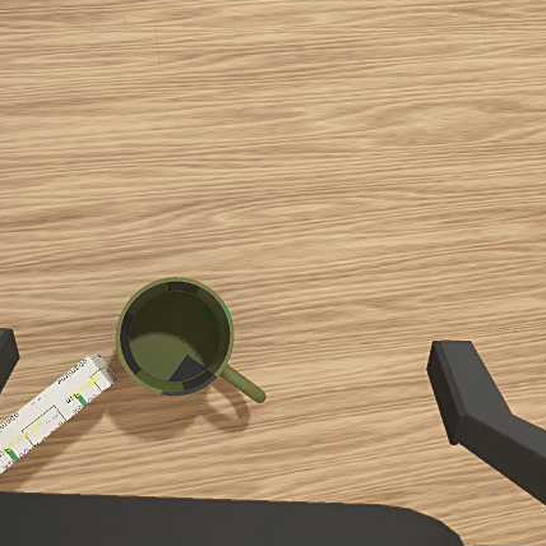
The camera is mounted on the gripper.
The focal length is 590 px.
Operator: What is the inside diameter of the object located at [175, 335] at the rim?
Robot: ~3 inches
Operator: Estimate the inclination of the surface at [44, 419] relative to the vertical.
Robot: ~90°
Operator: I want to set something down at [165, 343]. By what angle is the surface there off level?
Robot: ~0°
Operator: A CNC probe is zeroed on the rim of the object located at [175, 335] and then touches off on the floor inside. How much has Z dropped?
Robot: ~3 inches
